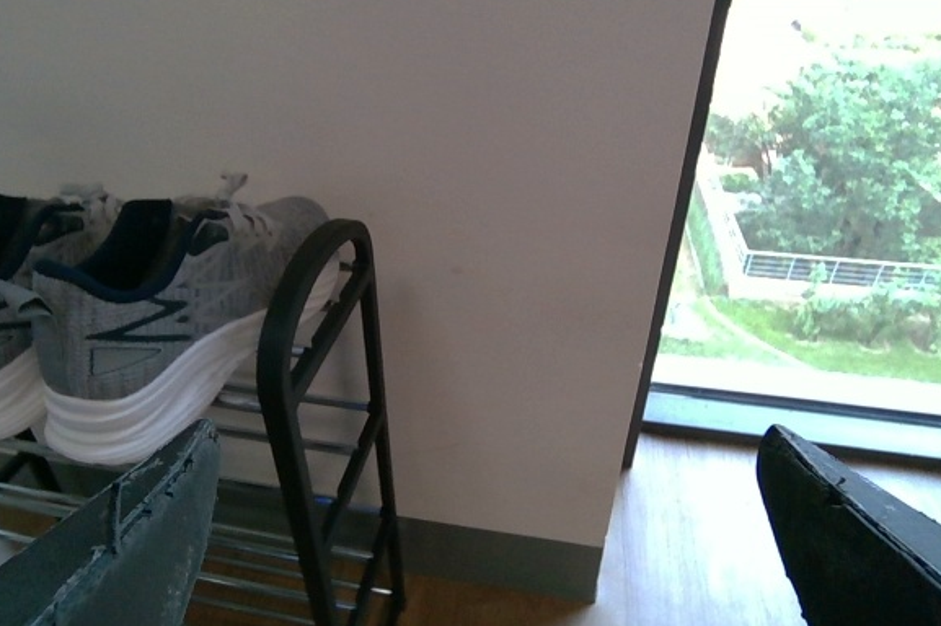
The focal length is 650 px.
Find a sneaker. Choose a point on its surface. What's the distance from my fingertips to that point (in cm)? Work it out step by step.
Where the fingertips would meet: at (486, 442), depth ~ 10.0 cm
Sneaker: at (144, 328), depth ~ 35.4 cm
Ahead = object depth - fingertip depth = 35.4 - 10.0 = 25.4 cm
Right of the fingertips ~ -16.7 cm
Down from the fingertips ~ -0.5 cm
Straight-line distance = sqrt(ahead**2 + right**2 + down**2) = sqrt(25.4**2 + (-16.7)**2 + (-0.5)**2) = 30.4 cm
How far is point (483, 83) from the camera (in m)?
0.511
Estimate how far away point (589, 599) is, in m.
0.850
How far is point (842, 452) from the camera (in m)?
1.104
